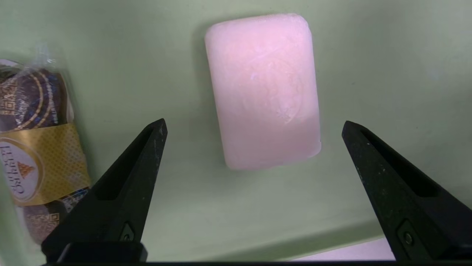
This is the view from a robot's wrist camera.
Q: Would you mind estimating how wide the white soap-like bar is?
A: 2.3 inches
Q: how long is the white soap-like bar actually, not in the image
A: 3.4 inches
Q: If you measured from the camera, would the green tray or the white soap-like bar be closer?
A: The white soap-like bar
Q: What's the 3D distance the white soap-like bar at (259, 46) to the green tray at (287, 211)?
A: 4.7 inches
